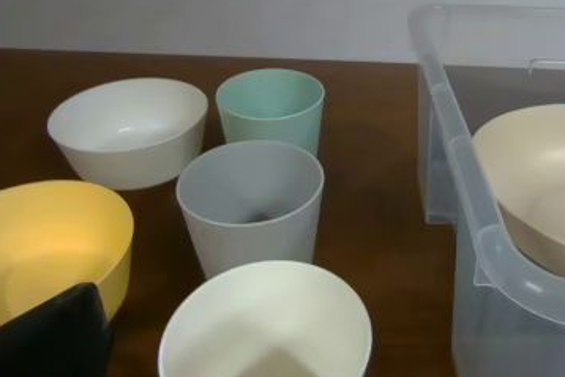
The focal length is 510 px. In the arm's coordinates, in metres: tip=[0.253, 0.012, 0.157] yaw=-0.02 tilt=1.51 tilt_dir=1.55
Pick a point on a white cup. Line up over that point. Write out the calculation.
White cup: at (265, 330)
Where the gripper would land: below the image
Error right in the image ≈ -0.037 m
Error up in the image ≈ 0.088 m
Image right, in the arm's axes = (cos(yaw), sin(yaw)) = (cos(-0.02), sin(-0.02)) = (1.000, -0.020)
Image up, in the arm's axes = (-sin(yaw), cos(yaw)) = (0.020, 1.000)
Move = error right · image right + error up · image up = -0.037 · (1.000, -0.020) + 0.088 · (0.020, 1.000) = (-0.035, 0.089) m
New position = tip + move = (0.253, 0.012) + (-0.035, 0.089) = (0.218, 0.101) m
Distance to move = √((-0.035)² + 0.089²) = 0.096 m
Lined up before the move (within 0.02 m)? 0.096 ≥ 0.02, so no
